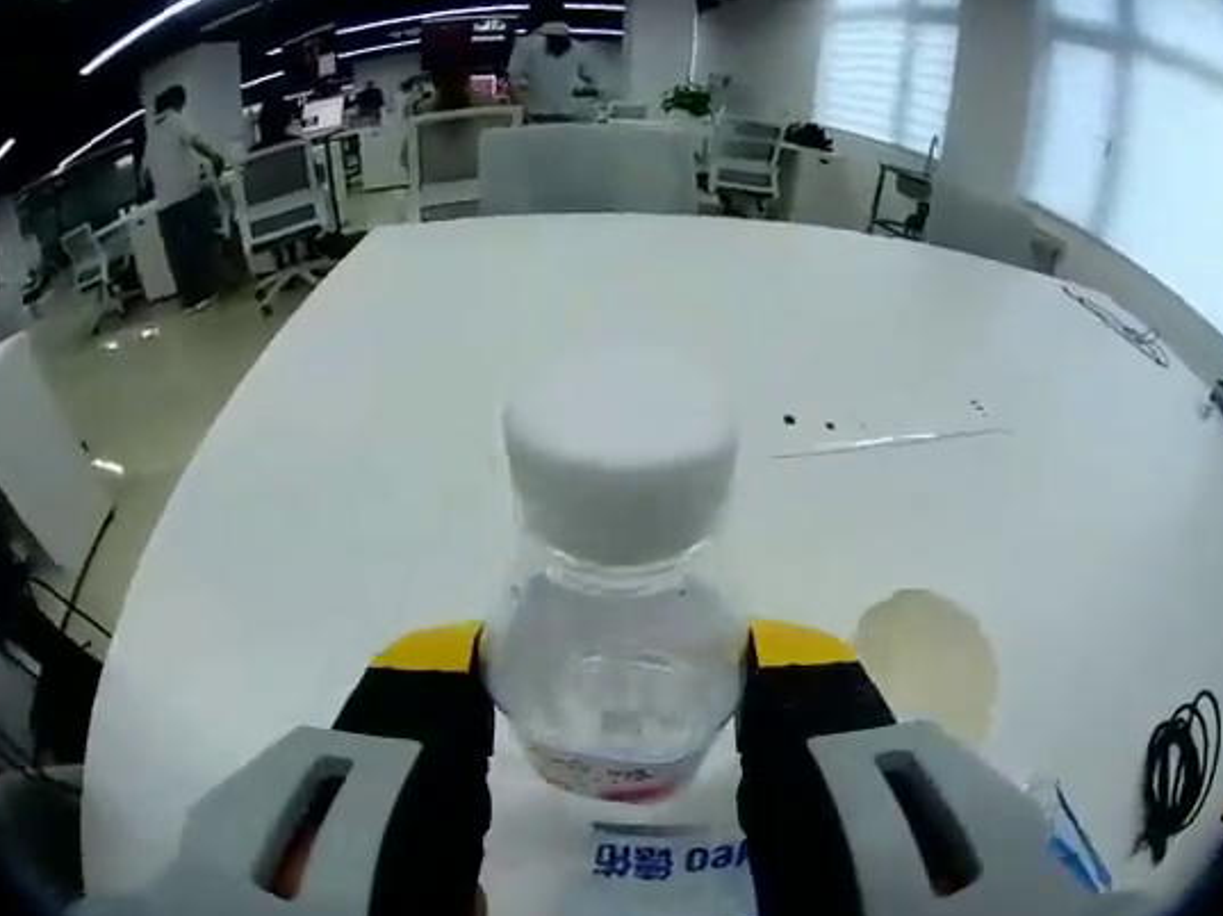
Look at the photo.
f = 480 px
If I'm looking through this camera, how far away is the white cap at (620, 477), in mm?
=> 54 mm.
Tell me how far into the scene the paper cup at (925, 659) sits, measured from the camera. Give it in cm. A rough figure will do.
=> 12 cm.
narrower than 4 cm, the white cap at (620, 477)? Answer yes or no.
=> Yes.
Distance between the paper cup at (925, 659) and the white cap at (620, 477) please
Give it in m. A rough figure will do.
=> 0.14 m.
